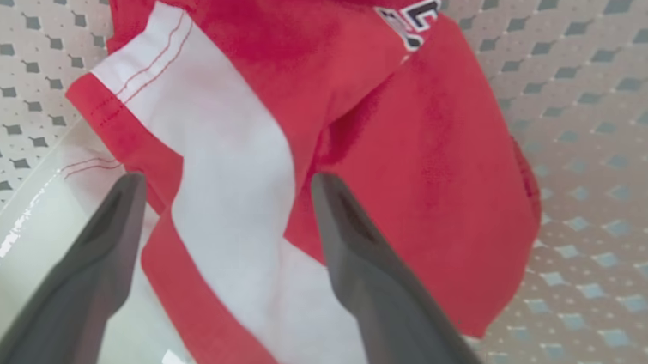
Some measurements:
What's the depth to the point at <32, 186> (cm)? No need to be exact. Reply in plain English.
The distance between the lens and the point at <32, 186> is 18 cm.
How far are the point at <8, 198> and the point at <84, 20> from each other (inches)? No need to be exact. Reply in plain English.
A straight line from the point at <8, 198> to the point at <84, 20> would be 4 in long.
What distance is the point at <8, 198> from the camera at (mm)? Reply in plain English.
The point at <8, 198> lies at roughly 176 mm from the camera.
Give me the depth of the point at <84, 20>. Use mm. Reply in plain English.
Measured from the camera, the point at <84, 20> is 147 mm away.
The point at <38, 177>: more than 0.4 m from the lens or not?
no
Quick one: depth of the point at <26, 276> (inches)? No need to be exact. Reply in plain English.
Looking through the camera, the point at <26, 276> is about 7 in away.
